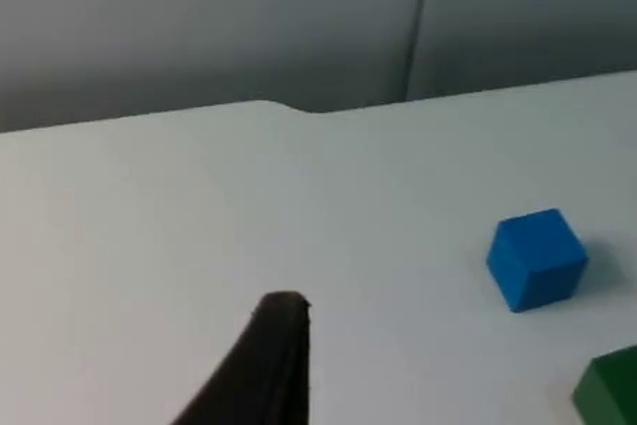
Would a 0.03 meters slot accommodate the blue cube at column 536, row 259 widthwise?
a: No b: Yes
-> a
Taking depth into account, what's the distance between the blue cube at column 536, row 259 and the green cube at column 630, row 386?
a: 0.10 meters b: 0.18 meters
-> a
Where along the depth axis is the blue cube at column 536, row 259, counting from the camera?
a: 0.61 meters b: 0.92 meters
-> a
